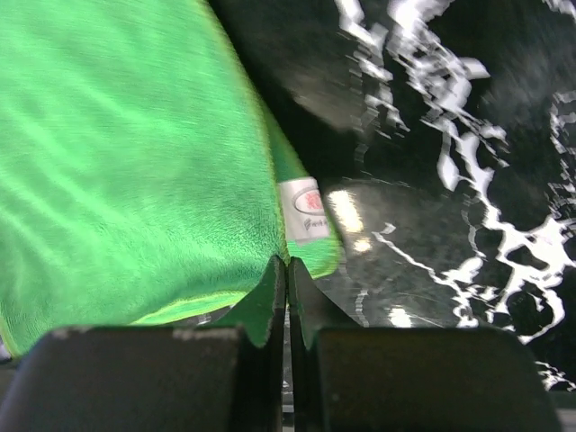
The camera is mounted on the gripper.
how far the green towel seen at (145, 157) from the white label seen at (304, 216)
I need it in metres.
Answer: 0.100 m.
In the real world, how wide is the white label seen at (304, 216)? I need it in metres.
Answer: 0.020 m.
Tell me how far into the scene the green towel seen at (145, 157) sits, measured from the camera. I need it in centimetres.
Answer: 20.1 cm.
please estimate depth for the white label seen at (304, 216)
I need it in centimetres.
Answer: 17.2 cm.
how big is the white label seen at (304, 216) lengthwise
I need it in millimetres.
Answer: 31 mm.
